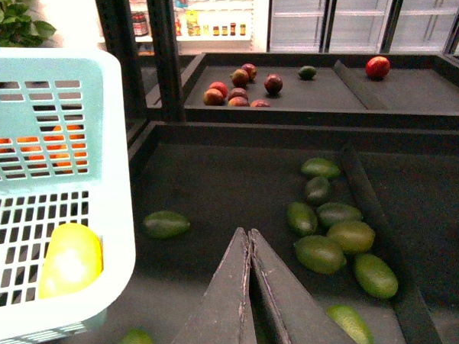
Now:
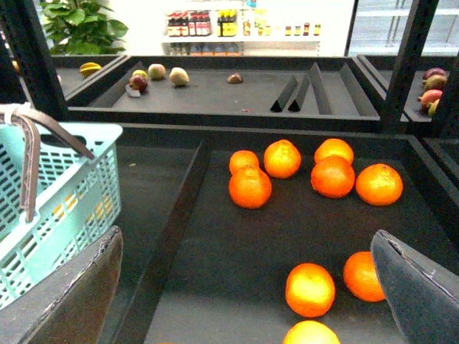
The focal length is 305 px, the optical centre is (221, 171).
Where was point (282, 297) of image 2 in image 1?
hidden
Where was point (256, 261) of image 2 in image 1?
hidden
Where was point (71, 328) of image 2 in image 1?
on the gripper
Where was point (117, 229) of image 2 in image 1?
on the gripper
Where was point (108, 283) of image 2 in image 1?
on the gripper
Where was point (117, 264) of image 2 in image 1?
on the gripper
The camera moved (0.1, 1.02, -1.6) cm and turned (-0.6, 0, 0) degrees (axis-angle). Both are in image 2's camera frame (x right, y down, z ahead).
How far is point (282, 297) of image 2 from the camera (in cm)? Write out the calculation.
Match in image 1: hidden, so can't triangulate
Estimated depth ≈ 52.0 cm
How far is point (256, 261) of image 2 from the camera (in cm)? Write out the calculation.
Match in image 1: hidden, so can't triangulate
Estimated depth ≈ 58.8 cm
